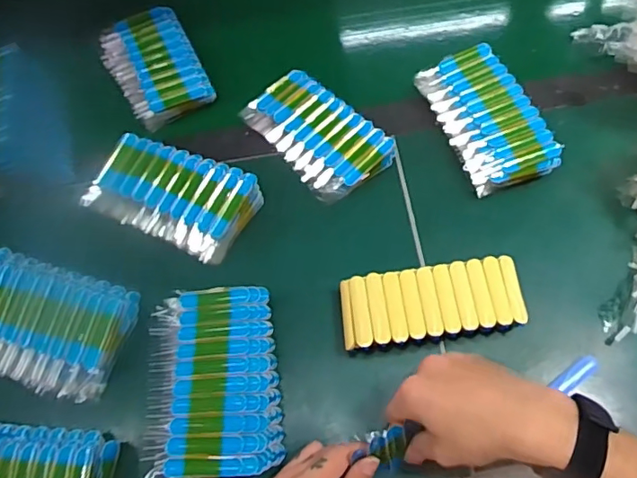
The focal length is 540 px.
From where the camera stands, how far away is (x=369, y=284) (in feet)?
1.571

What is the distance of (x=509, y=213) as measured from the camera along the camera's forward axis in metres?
0.533

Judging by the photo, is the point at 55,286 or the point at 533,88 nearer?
the point at 55,286

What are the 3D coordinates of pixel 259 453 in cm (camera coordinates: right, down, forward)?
(-4.6, 17.1, 43.9)

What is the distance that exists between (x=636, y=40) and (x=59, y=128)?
66.7 centimetres

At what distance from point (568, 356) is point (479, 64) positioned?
312 mm

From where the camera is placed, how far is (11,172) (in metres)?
0.616

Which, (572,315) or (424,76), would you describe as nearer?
(572,315)

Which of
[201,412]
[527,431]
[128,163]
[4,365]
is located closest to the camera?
[527,431]

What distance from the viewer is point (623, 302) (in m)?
0.478

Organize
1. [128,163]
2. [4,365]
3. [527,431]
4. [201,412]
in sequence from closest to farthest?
[527,431] < [201,412] < [4,365] < [128,163]

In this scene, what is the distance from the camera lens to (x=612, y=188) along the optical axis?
52.4cm

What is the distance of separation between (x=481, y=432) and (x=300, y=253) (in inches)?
9.87

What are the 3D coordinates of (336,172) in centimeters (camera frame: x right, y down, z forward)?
(1.9, -6.7, 54.4)

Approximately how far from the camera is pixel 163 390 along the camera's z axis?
1.543ft

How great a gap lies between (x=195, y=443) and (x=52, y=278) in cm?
20.5

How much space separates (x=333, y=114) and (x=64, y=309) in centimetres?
31.2

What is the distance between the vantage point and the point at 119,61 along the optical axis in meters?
0.652

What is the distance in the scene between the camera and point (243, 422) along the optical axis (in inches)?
17.68

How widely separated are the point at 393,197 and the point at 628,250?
237mm

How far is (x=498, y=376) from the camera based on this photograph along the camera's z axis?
37.9 centimetres

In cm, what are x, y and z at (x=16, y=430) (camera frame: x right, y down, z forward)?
(-25.0, 16.1, 48.5)
